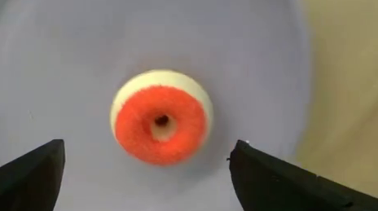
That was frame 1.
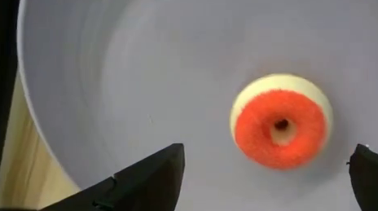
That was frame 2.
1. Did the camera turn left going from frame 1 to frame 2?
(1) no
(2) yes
2
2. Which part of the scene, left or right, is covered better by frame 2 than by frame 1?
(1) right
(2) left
2
